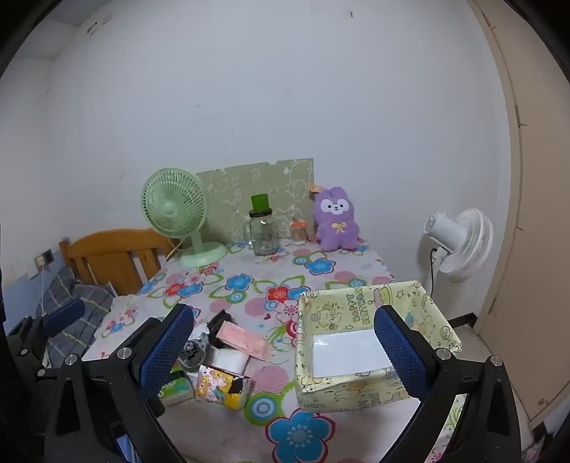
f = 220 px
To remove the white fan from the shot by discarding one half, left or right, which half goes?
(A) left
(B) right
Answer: B
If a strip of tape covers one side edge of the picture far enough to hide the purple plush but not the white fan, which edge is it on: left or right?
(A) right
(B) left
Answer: B
